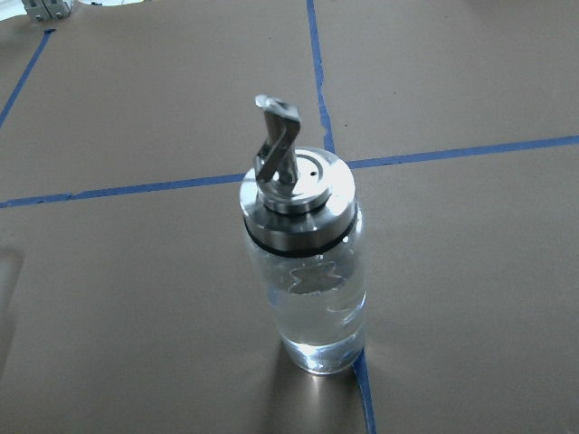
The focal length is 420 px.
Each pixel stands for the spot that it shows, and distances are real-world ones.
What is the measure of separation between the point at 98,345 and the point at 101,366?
1.8cm

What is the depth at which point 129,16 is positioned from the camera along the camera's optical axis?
0.64m

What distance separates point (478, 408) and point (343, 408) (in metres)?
0.09

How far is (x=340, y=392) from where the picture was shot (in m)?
0.29

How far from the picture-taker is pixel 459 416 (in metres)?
0.27

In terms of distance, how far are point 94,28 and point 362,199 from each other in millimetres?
516

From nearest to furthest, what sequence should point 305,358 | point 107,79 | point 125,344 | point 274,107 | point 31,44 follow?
point 274,107, point 305,358, point 125,344, point 107,79, point 31,44

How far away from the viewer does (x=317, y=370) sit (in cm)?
28.9

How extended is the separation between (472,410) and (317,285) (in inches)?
6.27

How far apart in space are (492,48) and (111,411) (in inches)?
21.27

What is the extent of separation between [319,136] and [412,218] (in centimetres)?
13.6

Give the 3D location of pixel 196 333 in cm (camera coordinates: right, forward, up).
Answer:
(-7.3, 32.5, -9.1)

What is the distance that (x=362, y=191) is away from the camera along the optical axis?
0.39m

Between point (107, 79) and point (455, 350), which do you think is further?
point (107, 79)

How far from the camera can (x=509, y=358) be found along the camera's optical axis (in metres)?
0.29

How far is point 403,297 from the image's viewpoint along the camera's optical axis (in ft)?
1.06

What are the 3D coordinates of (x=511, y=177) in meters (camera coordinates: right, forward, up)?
(0.202, 0.381, 0.035)

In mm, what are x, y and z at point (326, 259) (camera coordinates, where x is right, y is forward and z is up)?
(16, 185, -20)

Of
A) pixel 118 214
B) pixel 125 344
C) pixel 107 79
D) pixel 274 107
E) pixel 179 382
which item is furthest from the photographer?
pixel 107 79

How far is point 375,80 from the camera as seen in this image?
0.49 metres

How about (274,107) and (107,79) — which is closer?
(274,107)

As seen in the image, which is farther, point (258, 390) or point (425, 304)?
point (425, 304)

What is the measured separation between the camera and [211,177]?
423 millimetres
